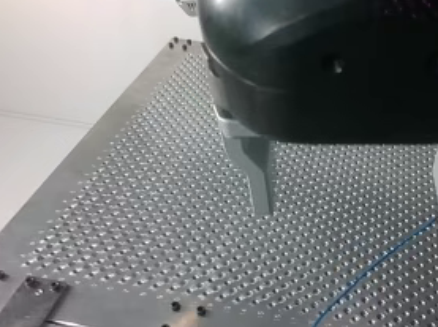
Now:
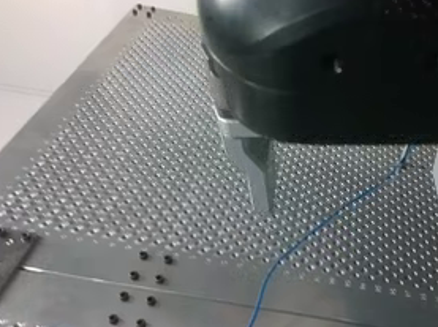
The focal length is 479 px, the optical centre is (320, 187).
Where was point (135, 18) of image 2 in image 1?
[171, 51]
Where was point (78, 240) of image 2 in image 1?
[108, 290]
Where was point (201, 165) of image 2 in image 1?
[236, 203]
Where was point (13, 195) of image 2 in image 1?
[44, 240]
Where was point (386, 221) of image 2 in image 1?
[437, 264]
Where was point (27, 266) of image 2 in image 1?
[56, 319]
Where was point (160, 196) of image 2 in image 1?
[193, 239]
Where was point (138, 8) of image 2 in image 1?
[174, 41]
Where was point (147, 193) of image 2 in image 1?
[180, 236]
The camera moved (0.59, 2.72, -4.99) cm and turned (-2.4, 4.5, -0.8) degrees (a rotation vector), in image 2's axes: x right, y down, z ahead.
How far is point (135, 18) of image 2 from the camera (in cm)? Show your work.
Match in image 1: (171, 51)
Lens distortion: small
Without the rotation = (171, 51) rotated by (2.4, -4.5, 0.8) degrees = (128, 22)
Parallax in x = 128 − 135 = -7 px, too small to triangulate
Estimated depth ≈ 102.8 cm
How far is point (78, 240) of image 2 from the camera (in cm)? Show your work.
Match in image 1: (108, 290)
Lens distortion: small
Without the rotation = (108, 290) rotated by (2.4, -4.5, 0.8) degrees = (62, 269)
Parallax in y = 269 − 240 = 29 px
Pixels from centre = 269 − 187 = 82 px
Depth = (focal length × move down − pixels from centre × move ahead) / parallax = (479 × 2.72 − 82 × (-4.99)) / 29 = (1302.88 − (-409.18)) / 29 = 1712.06 / 29 = 59.0 cm
